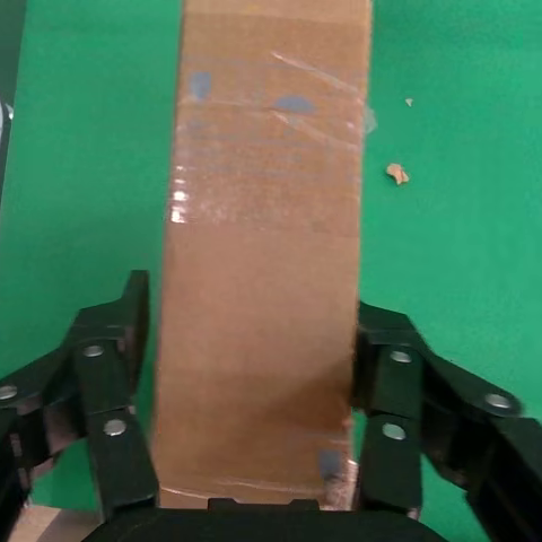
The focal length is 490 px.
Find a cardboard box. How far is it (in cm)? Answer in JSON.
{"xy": [261, 243], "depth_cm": 12.4}
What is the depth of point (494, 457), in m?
0.10
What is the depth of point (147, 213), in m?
0.31
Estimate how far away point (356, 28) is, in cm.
12.8
